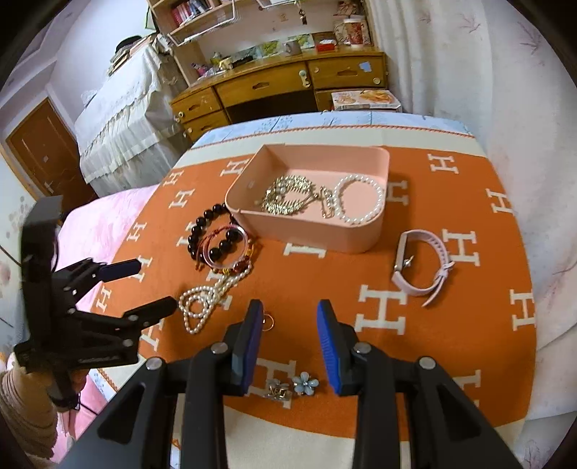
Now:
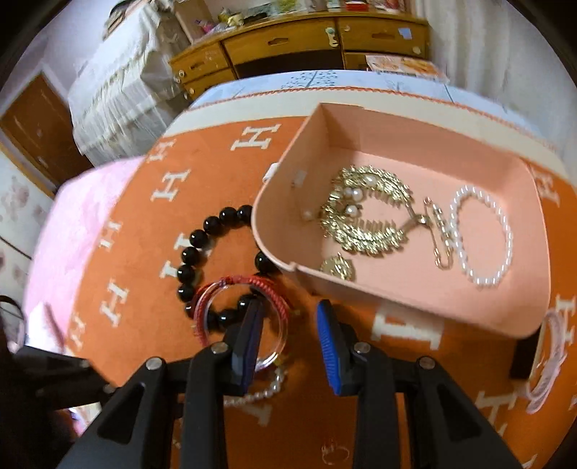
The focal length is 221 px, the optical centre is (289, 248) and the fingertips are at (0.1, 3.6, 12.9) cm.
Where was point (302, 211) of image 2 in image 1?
[253, 201]
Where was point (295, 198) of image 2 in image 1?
[249, 194]
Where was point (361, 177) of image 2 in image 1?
[285, 181]
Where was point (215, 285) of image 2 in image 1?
[209, 237]
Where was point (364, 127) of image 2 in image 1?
[290, 154]
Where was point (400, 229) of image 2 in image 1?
[301, 202]
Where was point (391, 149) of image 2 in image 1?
[308, 164]
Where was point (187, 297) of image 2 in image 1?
[193, 249]
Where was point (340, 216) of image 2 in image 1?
[271, 200]
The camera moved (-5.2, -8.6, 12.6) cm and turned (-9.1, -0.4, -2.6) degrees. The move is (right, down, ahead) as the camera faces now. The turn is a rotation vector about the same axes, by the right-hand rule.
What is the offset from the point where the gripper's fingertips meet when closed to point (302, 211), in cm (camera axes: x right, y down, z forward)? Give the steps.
In image 1: (253, 201)
Lens distortion: small
With the camera's turn undone = (253, 201) rotated by (9.1, 0.4, 2.6) degrees = (256, 161)
Parallax in y = 161 - 211 = -50 px
Pixels from centre = 161 - 248 = -87 px
Depth = (focal length * move down - pixels from centre * move ahead) / parallax = (221 * (-8.6) - (-87) * 12.6) / (-50) = (-1900.6 - (-1096.2)) / (-50) = -804.4 / (-50) = 16.1 cm
Right of the camera = (x - centre x) * depth / focal length = (302 - 289) * 16.1 / 221 = 0.9 cm
Down from the camera = (y - centre y) * depth / focal length = (211 - 248) * 16.1 / 221 = -2.7 cm
From the fingertips = (right, down, depth) - fingertips = (0.9, -2.7, 16.1) - (0.1, 3.6, 12.9) = (0.8, -6.3, 3.2) cm
Between the fingers? no
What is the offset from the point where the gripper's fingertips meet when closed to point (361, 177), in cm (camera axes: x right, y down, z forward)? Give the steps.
In image 1: (285, 181)
Lens distortion: small
With the camera's turn undone = (285, 181) rotated by (9.1, 0.4, 2.6) degrees = (290, 140)
Parallax in x = 290 - 361 = -71 px
Pixels from centre = 290 - 289 = 1 px
Depth = (focal length * move right - pixels from centre * move ahead) / parallax = (221 * (-5.2) - 1 * 12.6) / (-71) = (-1149.2 - 12.6) / (-71) = -1161.8 / (-71) = 16.4 cm
Right of the camera ~ 5.7 cm
Down from the camera ~ -5.7 cm
From the fingertips = (right, down, depth) - fingertips = (5.7, -5.7, 16.4) - (0.1, 3.6, 12.9) = (5.6, -9.3, 3.5) cm
Between the fingers? no
